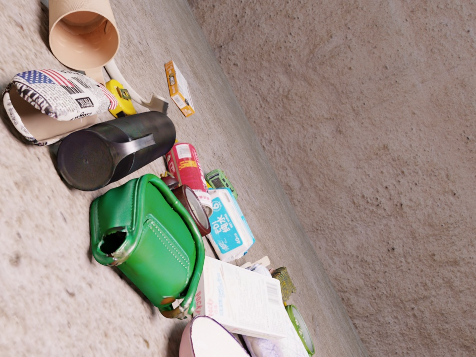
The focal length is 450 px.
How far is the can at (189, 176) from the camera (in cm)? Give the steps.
Edges: (184, 142), (208, 216)
Actual size parallel to the image plane ≈ 12.7 cm
Size in pixels = √((208 − 184)² + (216 − 142)²) = 78 px
Distance from the camera = focal length × actual size ÷ size in pixels = 450 × 12.7 ÷ 78 = 73.3 cm
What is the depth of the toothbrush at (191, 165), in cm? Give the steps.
Edges: (178, 142), (196, 194)
Actual size parallel to the image plane ≈ 11.0 cm
Size in pixels = √((196 − 178)² + (194 − 142)²) = 55 px
Distance from the camera = focal length × actual size ÷ size in pixels = 450 × 11.0 ÷ 55 = 90.0 cm
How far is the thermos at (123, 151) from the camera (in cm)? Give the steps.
Edges: (57, 171), (175, 128)
Actual size parallel to the image plane ≈ 14.8 cm
Size in pixels = √((175 − 57)² + (171 − 128)²) = 126 px
Distance from the camera = focal length × actual size ÷ size in pixels = 450 × 14.8 ÷ 126 = 52.9 cm
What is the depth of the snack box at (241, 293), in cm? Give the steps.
Edges: (196, 289), (288, 319)
Actual size parallel to the image plane ≈ 13.1 cm
Size in pixels = √((288 − 196)² + (319 − 289)²) = 97 px
Distance from the camera = focal length × actual size ÷ size in pixels = 450 × 13.1 ÷ 97 = 60.8 cm
